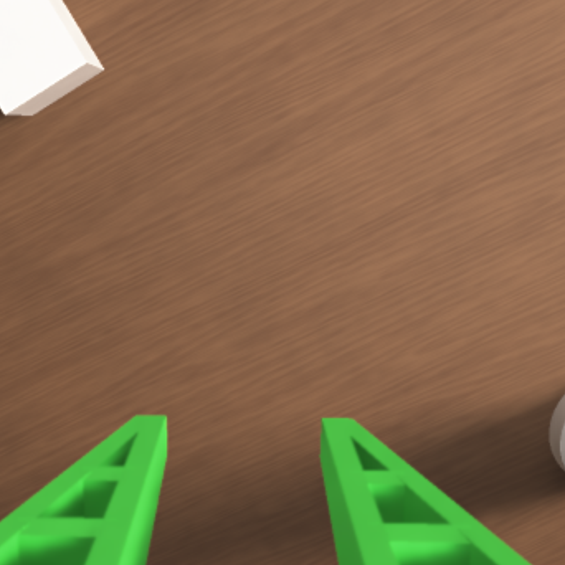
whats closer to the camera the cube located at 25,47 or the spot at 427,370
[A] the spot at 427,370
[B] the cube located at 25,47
[B] the cube located at 25,47
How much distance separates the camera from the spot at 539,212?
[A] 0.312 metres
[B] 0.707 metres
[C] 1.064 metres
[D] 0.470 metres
[D] 0.470 metres
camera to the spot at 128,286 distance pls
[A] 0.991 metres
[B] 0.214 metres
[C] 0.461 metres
[C] 0.461 metres
